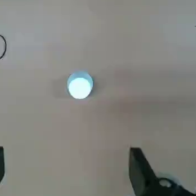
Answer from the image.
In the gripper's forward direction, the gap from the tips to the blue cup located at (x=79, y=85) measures 40 centimetres.
